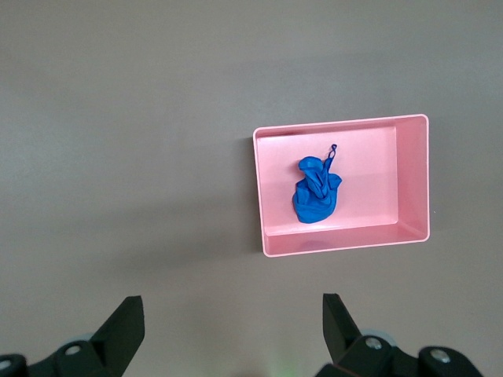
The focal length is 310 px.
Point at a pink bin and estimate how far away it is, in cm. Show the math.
Location: (380, 162)
Edge pixels: (258, 192), (427, 178)
Size in the image = √((427 - 258)² + (192 - 178)²) = 170 px
Physical size ≈ 33.4 cm
Depth = focal length × physical size / size in the image = 310 × 33.4 / 170 = 60.9 cm
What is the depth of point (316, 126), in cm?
58.0
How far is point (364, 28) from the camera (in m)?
0.61
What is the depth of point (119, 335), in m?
0.12
